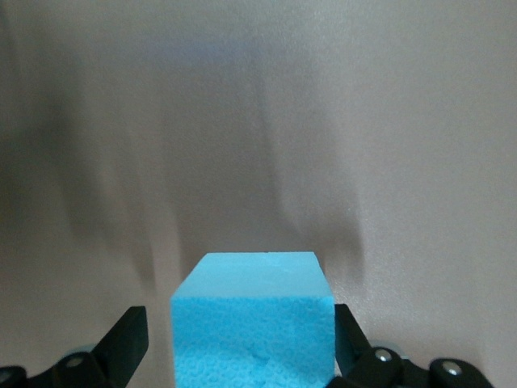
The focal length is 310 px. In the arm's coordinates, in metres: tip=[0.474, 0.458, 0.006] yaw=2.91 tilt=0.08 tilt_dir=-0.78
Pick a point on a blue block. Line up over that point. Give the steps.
Blue block: at (252, 317)
Going straight down, the gripper lands at: (239, 309)
Gap right in the picture ≈ 0.012 m
Gap up in the picture ≈ 0.020 m, after correcting for the viewing angle (in raw pixels, the point is below the landing spot)
Picture right, in the arm's axes = (cos(yaw), sin(yaw)) = (cos(2.91), sin(2.91)) = (-0.973, 0.230)
Picture up, in the arm's axes = (-sin(yaw), cos(yaw)) = (-0.230, -0.973)
Move = gap right × picture right + gap up × picture up = 0.012 × (-0.973, 0.230) + 0.020 × (-0.230, -0.973) = (-0.016, -0.017) m
Target = tip + move = (0.474, 0.458) + (-0.016, -0.017) = (0.458, 0.441) m
Distance to move = √((-0.016)² + (-0.017)²) = 0.023 m
Already lined up (within 0.02 m)? 0.023 ≥ 0.02, so no
